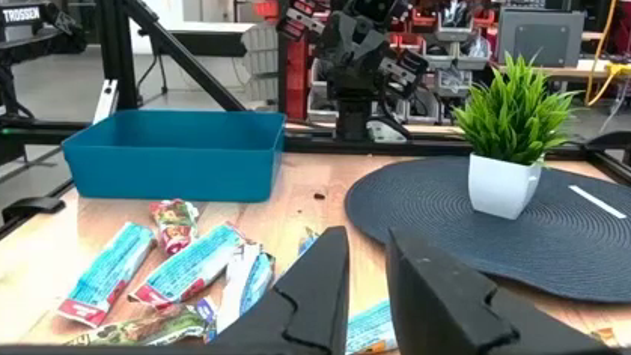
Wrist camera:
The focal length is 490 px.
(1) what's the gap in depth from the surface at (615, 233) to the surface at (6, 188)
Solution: 2.44 m
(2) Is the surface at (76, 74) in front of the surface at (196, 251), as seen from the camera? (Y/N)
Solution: N
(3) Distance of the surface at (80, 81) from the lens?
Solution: 4.12 m
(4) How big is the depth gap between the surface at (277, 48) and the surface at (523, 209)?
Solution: 2.09 m
